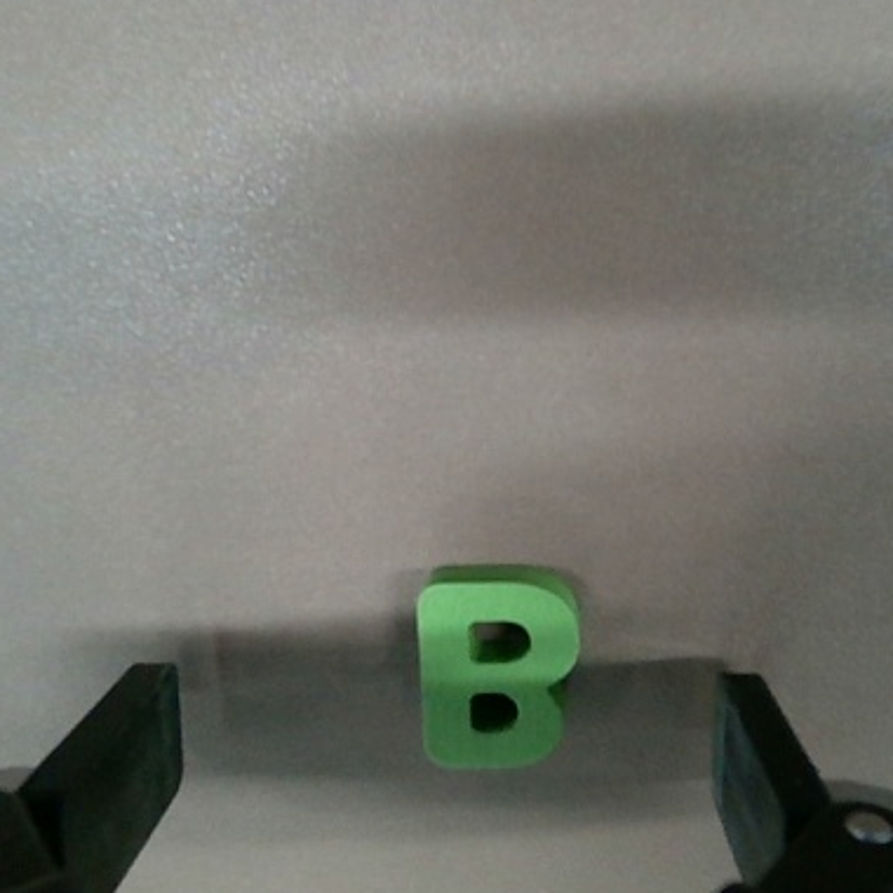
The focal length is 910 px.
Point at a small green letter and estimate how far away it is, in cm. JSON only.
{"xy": [501, 626], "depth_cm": 14.6}
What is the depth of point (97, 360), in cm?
14.2
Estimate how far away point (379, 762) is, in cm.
15.2
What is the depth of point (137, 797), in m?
0.134
